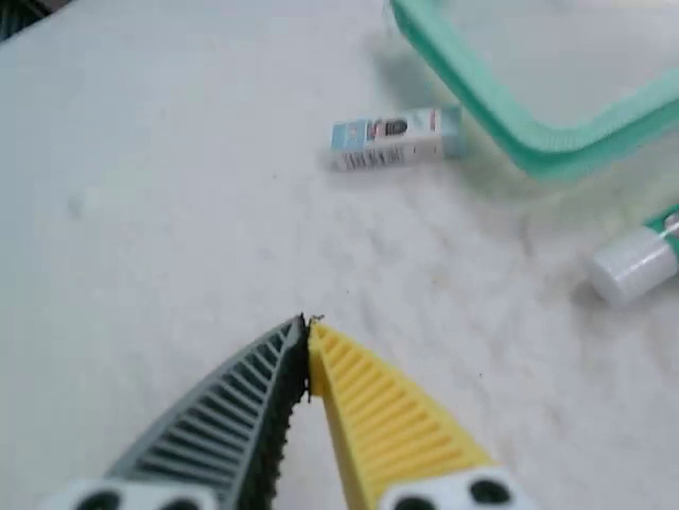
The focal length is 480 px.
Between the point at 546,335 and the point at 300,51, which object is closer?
the point at 546,335

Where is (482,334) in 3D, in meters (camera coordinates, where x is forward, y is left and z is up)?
(0.177, -0.053, -0.028)

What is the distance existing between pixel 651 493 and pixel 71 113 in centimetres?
36.6

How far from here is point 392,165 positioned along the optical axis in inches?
8.79

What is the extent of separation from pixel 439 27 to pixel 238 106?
0.122 meters

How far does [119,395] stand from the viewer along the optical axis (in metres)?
0.217

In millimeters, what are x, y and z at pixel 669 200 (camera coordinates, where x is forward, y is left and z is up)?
(176, -121, 21)

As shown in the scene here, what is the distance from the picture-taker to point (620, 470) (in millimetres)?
147

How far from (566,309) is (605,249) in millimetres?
25

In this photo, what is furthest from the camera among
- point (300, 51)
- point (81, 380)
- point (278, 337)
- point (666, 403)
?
point (300, 51)

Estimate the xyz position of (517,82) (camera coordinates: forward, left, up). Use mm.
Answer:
(221, -81, 80)

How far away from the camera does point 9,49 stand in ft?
1.265

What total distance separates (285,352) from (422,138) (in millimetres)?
126

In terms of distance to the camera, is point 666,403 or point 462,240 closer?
point 666,403

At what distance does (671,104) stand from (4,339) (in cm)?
31.7

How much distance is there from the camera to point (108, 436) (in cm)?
21.0

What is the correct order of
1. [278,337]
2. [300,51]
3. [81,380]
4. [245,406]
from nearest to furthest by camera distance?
[245,406] → [278,337] → [81,380] → [300,51]

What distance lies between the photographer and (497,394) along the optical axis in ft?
0.547

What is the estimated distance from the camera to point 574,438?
0.154 m

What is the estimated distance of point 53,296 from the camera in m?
0.255

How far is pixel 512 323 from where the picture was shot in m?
0.175

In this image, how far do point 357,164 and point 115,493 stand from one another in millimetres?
178

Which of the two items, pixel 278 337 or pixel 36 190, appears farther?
pixel 36 190
